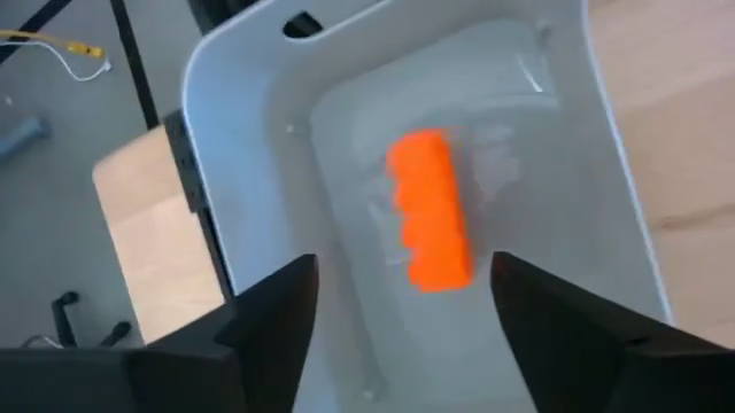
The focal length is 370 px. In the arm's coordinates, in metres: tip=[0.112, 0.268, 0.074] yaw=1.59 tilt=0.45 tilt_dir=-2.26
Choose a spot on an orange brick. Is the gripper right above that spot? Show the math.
Orange brick: pixel (431, 225)
Spot straight below the gripper: (437, 247)
Offset right in the image: about -0.003 m
Offset up in the image: about 0.010 m
Image right, in the arm's axes = (cos(yaw), sin(yaw)) = (cos(1.59), sin(1.59)) = (-0.019, 1.000)
Image up, in the arm's axes = (-sin(yaw), cos(yaw)) = (-1.000, -0.019)
Move = offset right * image right + offset up * image up = -0.003 * (-0.019, 1.000) + 0.010 * (-1.000, -0.019) = (-0.010, -0.003) m
Goal = tip + move = (0.112, 0.268) + (-0.010, -0.003) = (0.102, 0.265) m
Length of the move = sqrt((-0.010)^2 + (-0.003)^2) = 0.010 m
Lined up (within 0.02 m)? 0.010 < 0.02, so yes
